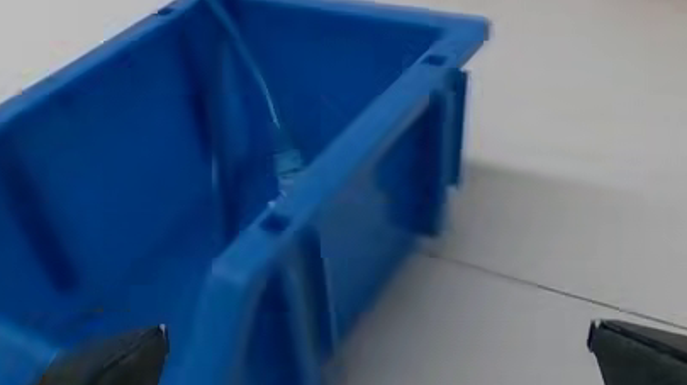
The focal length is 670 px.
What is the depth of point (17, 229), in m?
0.22
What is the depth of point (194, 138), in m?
0.28
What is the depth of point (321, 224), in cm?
18.1
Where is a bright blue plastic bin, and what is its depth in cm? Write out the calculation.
Location: (70, 217)
Edge pixels: (40, 83), (363, 311)
Size in pixels = √((363 - 40)² + (311 - 83)²) = 395 px
Real size ≈ 13.6 cm
Depth = focal length × real size / size in pixels = 670 × 13.6 / 395 = 23.1 cm
